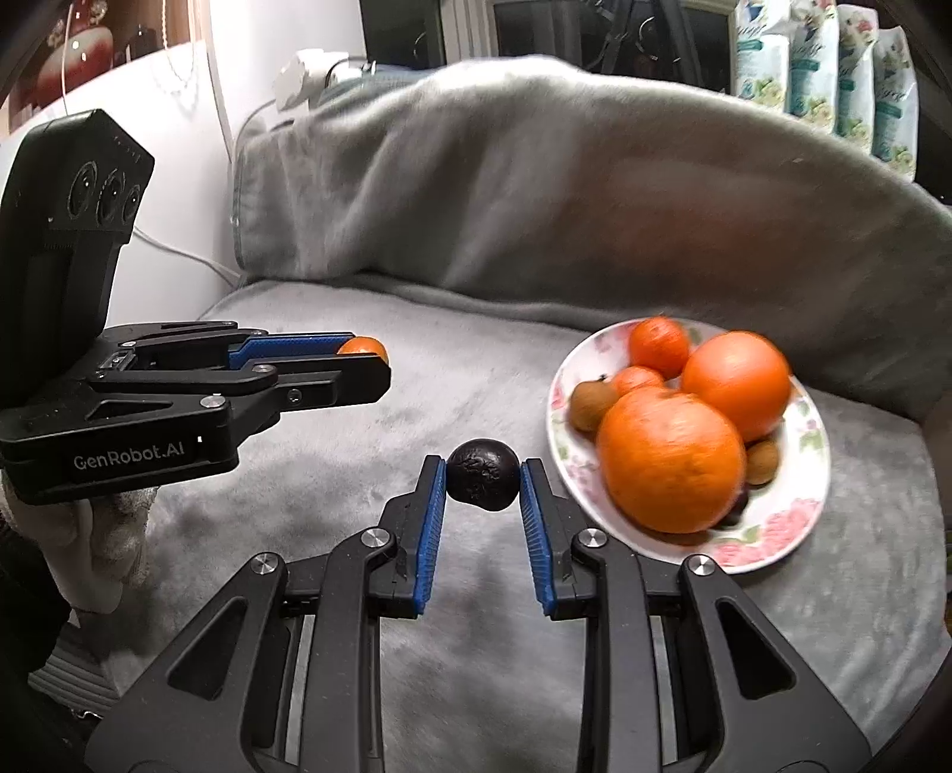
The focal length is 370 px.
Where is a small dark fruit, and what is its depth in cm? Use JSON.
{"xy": [481, 468], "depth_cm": 11.7}
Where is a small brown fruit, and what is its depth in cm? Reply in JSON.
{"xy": [589, 401], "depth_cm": 17.5}
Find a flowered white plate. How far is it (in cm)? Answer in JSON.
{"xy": [748, 549], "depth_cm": 11.8}
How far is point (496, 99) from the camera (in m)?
0.198
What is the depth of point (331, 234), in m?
0.324
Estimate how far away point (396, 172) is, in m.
0.255
